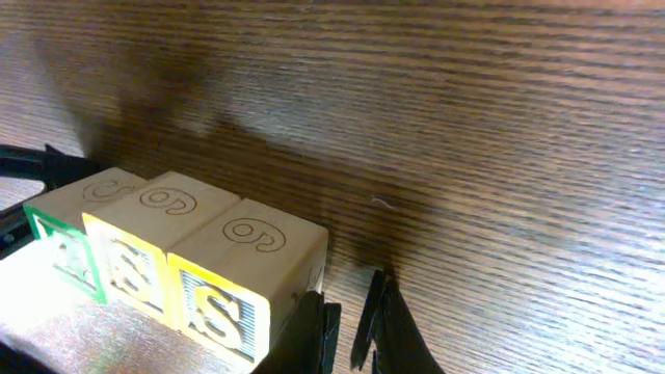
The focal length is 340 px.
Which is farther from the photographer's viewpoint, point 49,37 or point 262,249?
point 49,37

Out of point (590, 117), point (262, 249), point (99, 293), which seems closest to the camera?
point (590, 117)

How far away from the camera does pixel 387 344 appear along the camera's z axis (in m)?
0.064

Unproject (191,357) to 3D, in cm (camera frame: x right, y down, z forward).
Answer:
(-6.8, 8.5, 16.6)

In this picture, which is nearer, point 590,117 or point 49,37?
point 590,117

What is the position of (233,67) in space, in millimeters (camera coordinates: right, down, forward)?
(-25, -31, 89)

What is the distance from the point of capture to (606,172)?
64 mm

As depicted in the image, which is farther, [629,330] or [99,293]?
[99,293]

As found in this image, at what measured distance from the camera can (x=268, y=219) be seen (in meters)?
0.097

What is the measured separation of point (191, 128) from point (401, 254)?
2.86 inches

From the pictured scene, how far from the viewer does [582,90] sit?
0.199 feet

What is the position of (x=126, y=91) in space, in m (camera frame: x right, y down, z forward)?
(-0.066, -0.030, 0.109)

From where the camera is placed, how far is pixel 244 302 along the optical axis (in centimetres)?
7.8

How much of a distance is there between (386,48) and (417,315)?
7.2cm

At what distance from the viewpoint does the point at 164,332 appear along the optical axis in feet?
0.550

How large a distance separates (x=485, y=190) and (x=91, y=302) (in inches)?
8.50

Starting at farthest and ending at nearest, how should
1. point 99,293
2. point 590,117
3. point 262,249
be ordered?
point 99,293 > point 262,249 > point 590,117

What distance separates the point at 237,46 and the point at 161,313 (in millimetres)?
77

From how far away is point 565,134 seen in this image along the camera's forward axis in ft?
0.211

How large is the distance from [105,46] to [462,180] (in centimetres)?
11.3

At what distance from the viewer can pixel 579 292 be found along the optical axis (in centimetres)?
7.5

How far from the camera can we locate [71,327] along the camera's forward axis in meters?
0.221
